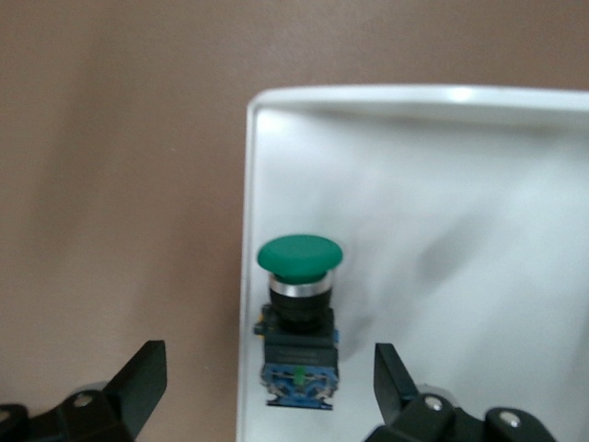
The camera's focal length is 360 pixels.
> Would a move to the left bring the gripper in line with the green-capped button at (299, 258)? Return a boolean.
False
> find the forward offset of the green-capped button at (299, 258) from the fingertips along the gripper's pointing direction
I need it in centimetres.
Approx. 1.7 centimetres.
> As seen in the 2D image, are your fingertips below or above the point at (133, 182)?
Below.
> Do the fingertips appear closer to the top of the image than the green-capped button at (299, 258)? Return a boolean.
False.
